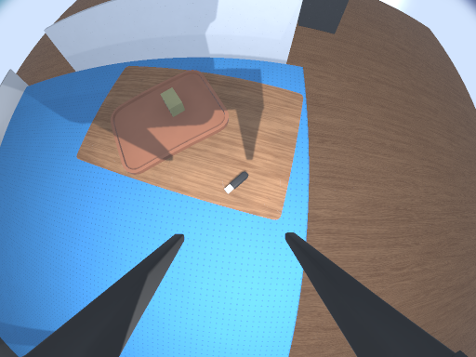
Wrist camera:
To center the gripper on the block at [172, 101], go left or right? left
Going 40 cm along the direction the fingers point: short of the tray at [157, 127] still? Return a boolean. false
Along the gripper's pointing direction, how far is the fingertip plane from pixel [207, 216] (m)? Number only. 0.248
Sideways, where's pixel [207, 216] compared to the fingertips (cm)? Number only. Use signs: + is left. 5.1
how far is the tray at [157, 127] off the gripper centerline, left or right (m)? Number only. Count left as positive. 0.175
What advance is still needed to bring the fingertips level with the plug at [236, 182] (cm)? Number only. 25.6
